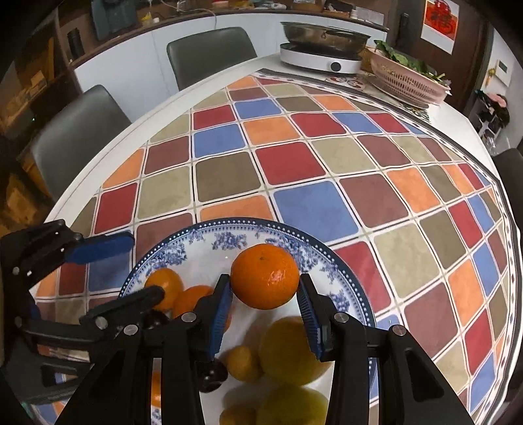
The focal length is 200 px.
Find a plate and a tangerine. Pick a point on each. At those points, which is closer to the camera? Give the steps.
Plate: pixel (209, 238), depth ~ 16.7 cm
Tangerine: pixel (265, 276), depth ~ 9.9 cm
Comparison: 9.9 < 16.7
Answer: tangerine
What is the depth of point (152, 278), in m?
0.132
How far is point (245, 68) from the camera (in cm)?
44.5
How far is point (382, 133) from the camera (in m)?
0.264
